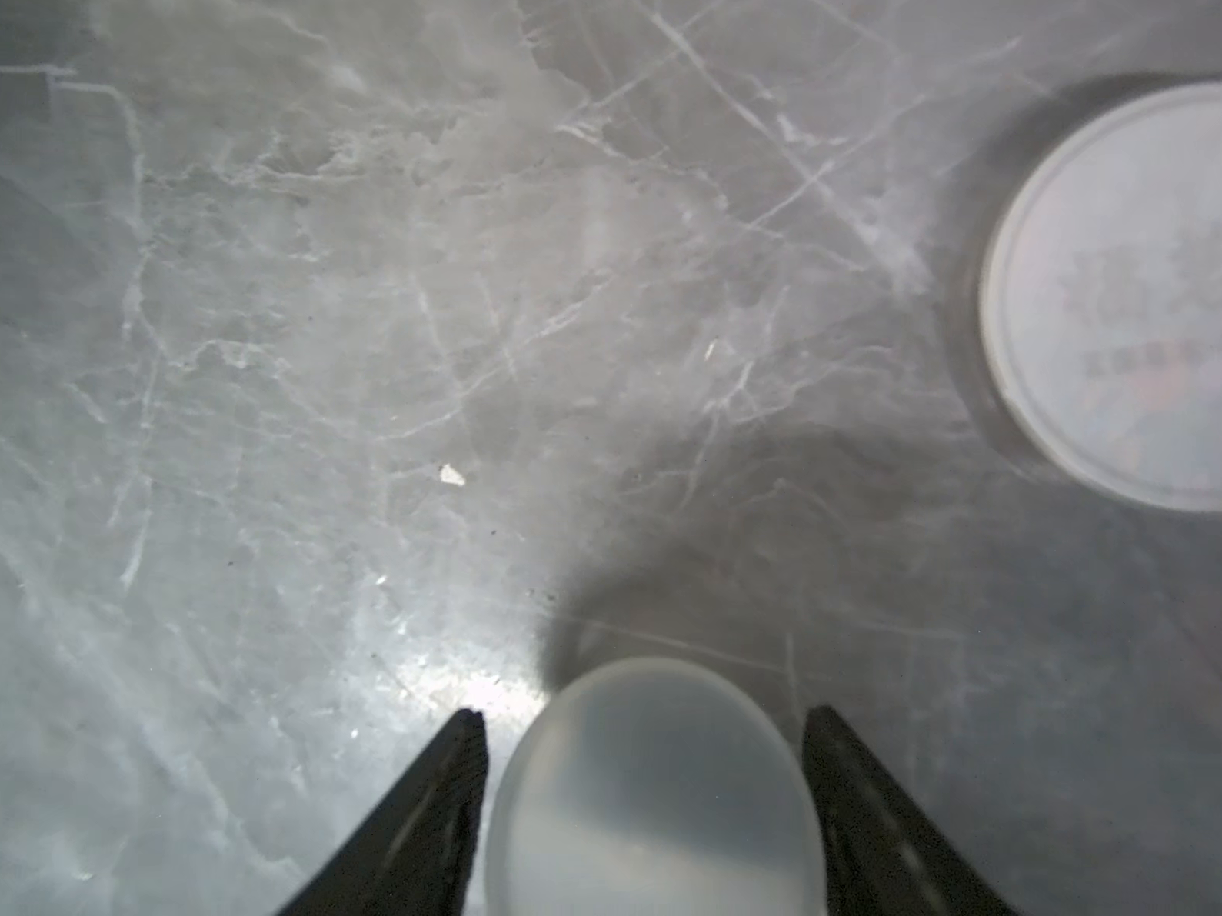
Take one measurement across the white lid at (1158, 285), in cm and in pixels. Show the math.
Physical span: about 7.1 cm
Opposite edges: (1158, 90), (1158, 507)
Span in pixels = 507 - 90 = 417 px
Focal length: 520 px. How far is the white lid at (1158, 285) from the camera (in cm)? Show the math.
Distance = focal length * physical span / span in pixels = 520 * 7.1 / 417 = 8.9 cm
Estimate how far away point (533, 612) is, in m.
0.114
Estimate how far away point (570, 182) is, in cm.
11.5
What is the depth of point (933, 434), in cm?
10.0
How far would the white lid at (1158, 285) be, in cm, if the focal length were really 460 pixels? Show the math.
Distance = focal length * physical span / span in pixels = 460 * 7.1 / 417 = 7.8 cm
